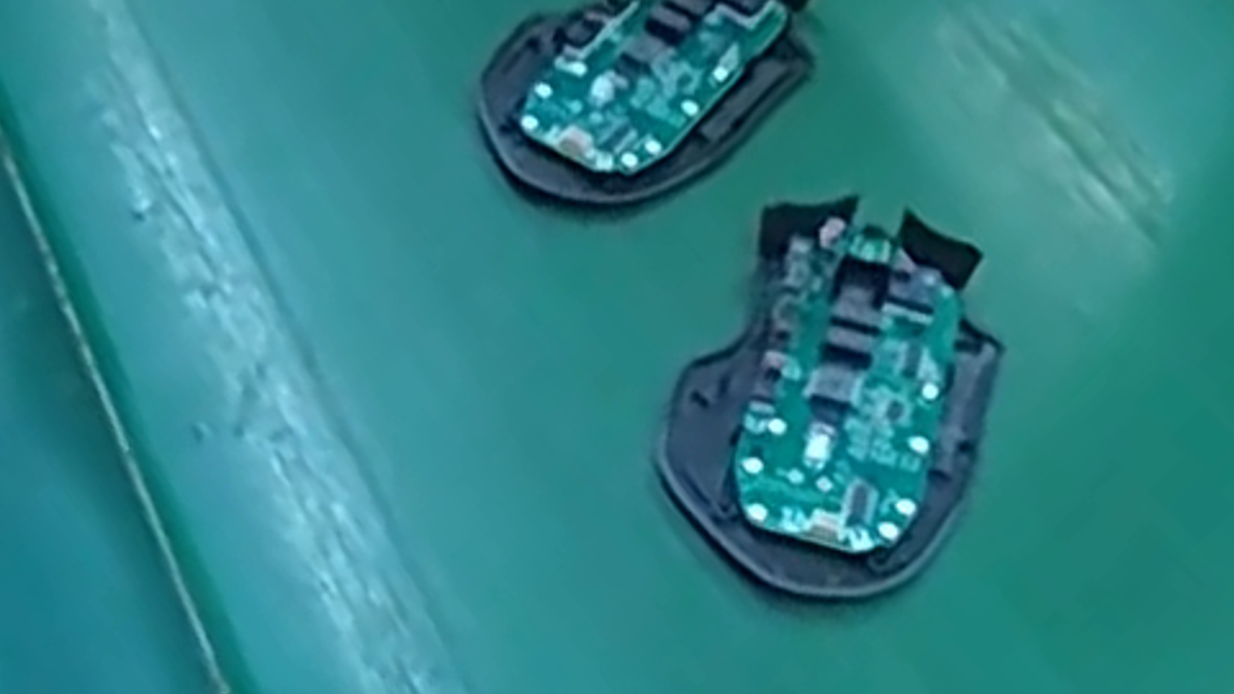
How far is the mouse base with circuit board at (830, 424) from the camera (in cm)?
42.5
